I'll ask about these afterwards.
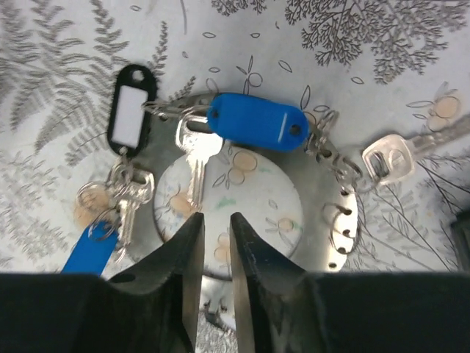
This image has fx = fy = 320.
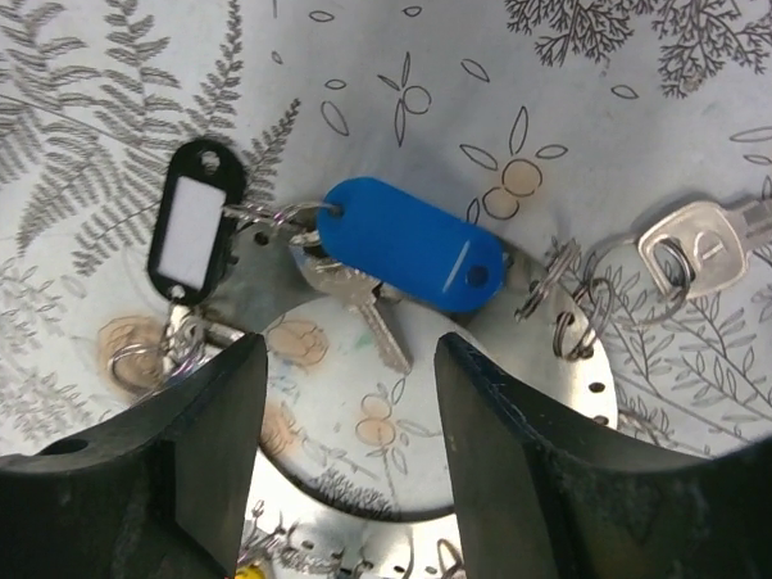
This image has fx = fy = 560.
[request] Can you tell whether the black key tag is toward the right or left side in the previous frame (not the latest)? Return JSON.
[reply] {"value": "left"}
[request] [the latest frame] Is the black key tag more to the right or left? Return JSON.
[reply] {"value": "left"}
